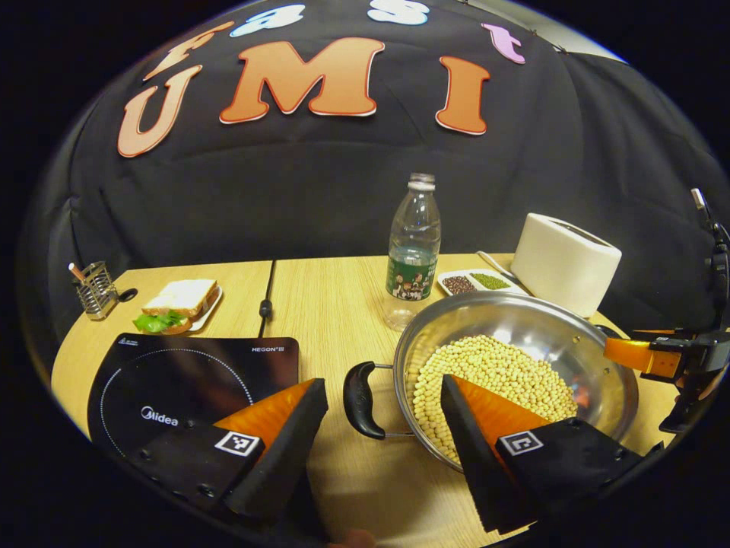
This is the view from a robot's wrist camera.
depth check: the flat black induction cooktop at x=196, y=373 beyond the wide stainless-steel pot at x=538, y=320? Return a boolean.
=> false
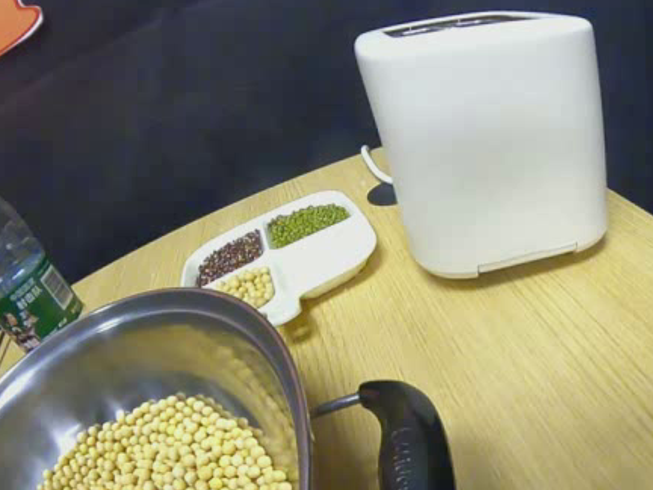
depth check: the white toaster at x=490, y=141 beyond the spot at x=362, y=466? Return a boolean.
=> true
